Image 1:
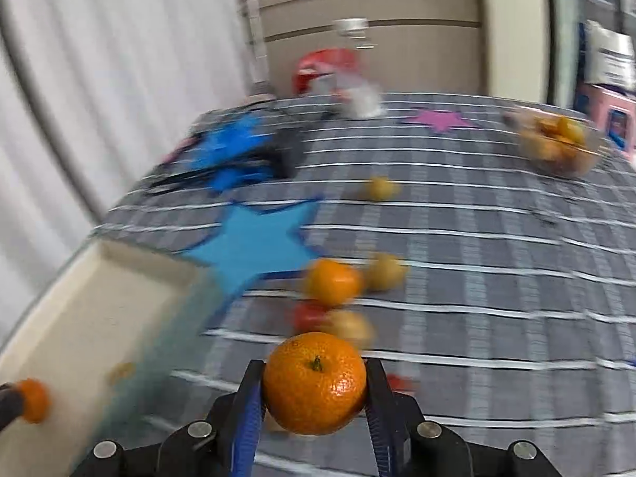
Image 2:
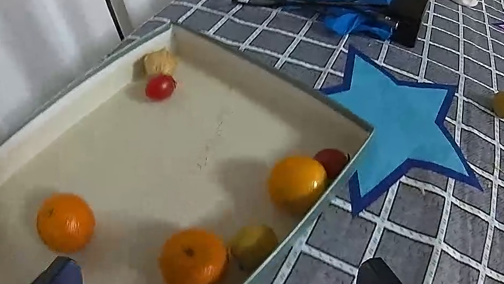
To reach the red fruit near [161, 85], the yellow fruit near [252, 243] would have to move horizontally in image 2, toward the left.
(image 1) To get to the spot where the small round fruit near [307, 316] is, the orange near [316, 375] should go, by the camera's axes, 5 millimetres left, 9 millimetres up and 102 millimetres forward.
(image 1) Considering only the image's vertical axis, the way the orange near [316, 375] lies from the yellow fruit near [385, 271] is down.
